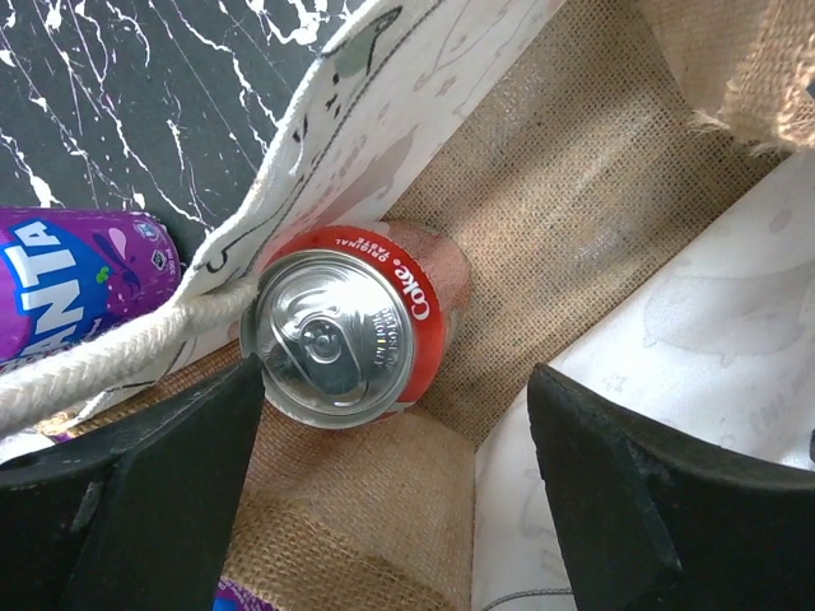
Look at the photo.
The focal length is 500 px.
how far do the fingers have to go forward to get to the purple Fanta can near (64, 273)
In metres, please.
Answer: About 0.059 metres along the axis.
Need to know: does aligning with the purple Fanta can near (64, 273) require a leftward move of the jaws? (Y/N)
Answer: Y
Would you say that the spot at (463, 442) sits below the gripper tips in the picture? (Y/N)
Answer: Y.
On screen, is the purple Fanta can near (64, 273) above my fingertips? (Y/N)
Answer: Y.
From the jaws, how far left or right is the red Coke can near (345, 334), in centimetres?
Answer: 1.3 centimetres left or so.
